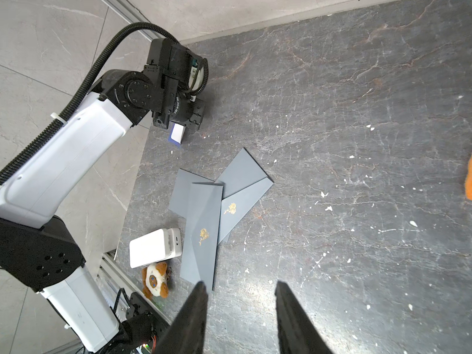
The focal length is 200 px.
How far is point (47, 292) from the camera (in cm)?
28.6
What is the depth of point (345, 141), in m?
0.347
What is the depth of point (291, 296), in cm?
8.2
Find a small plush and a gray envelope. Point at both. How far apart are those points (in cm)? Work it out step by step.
Small plush: pixel (156, 273), depth ≈ 48.5 cm
Gray envelope: pixel (239, 203), depth ≈ 43.3 cm
Offset across the image ≈ 26.3 cm
Depth offset = 48.5 − 43.3 = 5.2 cm
Total distance = √(offset across the image² + depth offset²) = √(26.3² + 5.2²) = 26.8 cm
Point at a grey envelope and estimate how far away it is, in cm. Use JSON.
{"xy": [205, 194], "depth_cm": 48.4}
